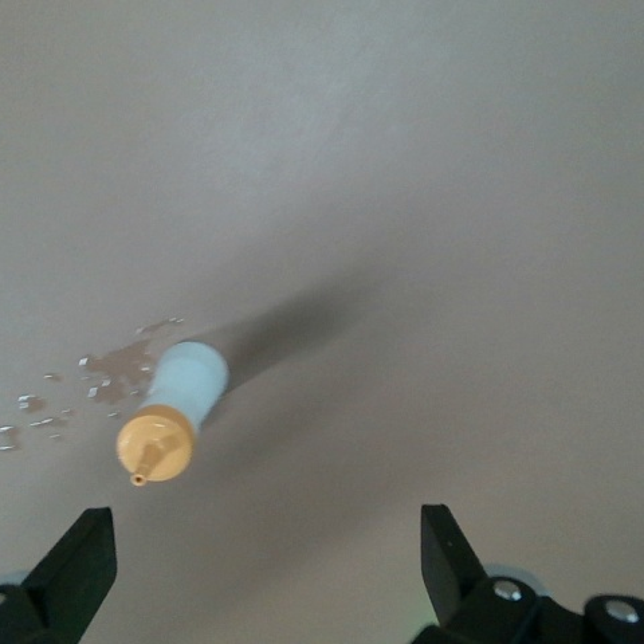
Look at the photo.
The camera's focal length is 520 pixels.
Is there an orange nozzle cap in this image?
Answer:
yep
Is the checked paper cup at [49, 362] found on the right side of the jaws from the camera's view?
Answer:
I don't see a checked paper cup.
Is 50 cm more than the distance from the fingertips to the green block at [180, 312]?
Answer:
The camera can't see the green block from here.
